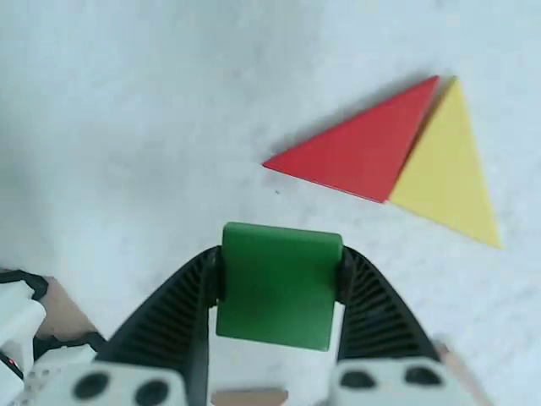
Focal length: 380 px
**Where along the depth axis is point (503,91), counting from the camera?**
roughly 190 mm

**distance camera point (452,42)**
roughly 183 mm

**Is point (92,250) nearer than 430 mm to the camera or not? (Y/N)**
Y

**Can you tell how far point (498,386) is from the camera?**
roughly 246 mm

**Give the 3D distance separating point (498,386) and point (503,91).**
roughly 185 mm

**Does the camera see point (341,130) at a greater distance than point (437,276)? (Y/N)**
N

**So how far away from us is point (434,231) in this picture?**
roughly 215 mm

